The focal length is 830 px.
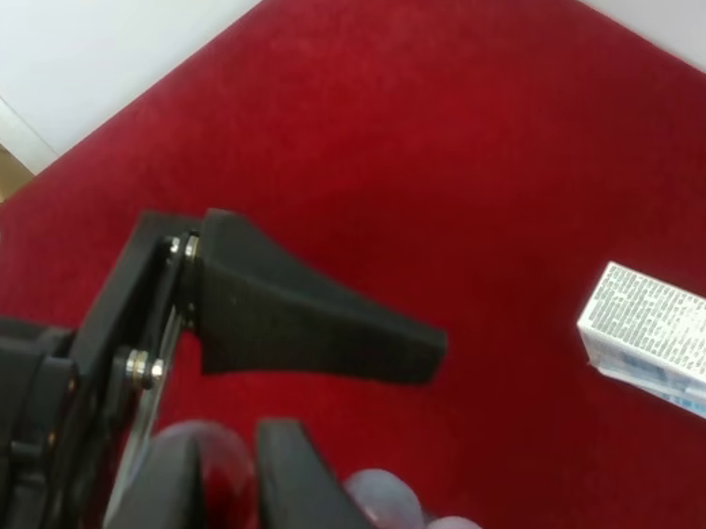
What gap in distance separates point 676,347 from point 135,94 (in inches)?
12.06

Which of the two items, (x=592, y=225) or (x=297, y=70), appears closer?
(x=592, y=225)

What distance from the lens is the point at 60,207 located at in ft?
1.388

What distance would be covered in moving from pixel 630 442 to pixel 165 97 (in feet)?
0.939

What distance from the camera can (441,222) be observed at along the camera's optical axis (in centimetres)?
35.9

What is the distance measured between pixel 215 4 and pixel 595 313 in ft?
0.885

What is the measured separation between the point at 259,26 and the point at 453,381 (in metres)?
0.230

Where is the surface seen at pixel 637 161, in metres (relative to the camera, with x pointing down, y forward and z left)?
(-0.043, 0.344, -0.118)

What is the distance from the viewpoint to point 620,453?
292 millimetres

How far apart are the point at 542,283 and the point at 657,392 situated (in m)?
0.063

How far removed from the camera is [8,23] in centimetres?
39.4

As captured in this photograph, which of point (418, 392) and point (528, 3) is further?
point (528, 3)

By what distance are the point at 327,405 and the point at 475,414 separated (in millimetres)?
59

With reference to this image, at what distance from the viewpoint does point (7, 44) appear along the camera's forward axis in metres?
0.399

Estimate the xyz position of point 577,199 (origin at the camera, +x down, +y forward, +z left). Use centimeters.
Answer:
(-2.7, 34.4, -9.3)

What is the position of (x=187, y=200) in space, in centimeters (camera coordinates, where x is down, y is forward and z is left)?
(-3.0, 40.1, 7.9)

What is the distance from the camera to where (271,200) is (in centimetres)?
38.8

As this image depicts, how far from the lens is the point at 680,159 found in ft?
1.107

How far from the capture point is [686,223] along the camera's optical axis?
32.4 centimetres

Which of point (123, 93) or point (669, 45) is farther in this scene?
point (123, 93)

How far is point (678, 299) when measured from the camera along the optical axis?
0.912 ft
